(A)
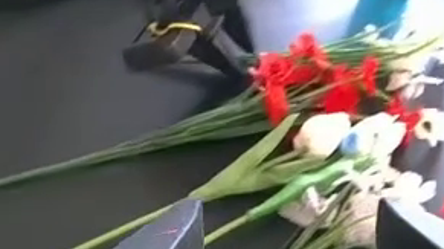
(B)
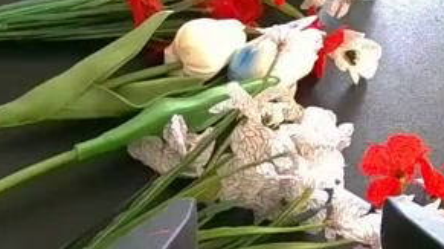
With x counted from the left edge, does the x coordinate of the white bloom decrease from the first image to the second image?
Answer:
yes
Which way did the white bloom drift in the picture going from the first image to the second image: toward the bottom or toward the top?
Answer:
toward the top
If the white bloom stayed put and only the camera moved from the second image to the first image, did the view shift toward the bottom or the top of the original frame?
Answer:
the top
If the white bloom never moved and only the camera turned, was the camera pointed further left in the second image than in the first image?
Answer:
no
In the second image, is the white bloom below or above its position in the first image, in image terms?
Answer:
above
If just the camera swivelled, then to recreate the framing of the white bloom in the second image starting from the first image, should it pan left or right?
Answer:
right
